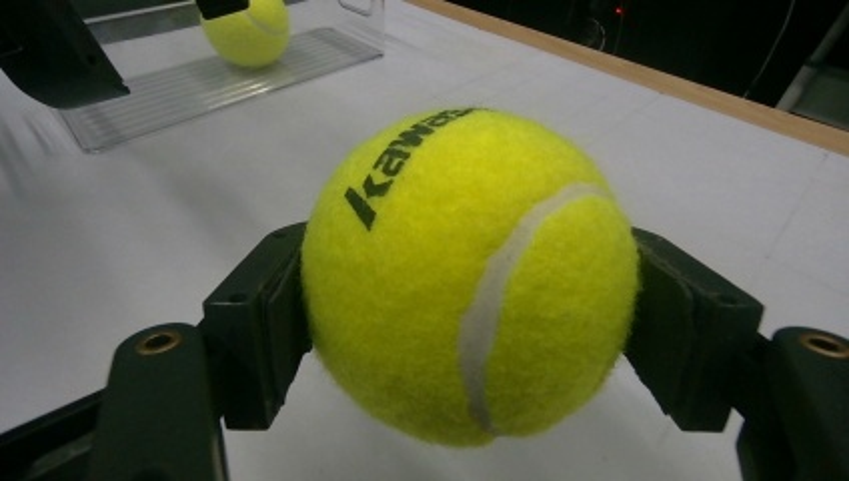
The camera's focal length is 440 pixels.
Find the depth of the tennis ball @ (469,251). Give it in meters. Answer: Its depth is about 0.053 m.
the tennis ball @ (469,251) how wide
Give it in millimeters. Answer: Something like 50 mm.
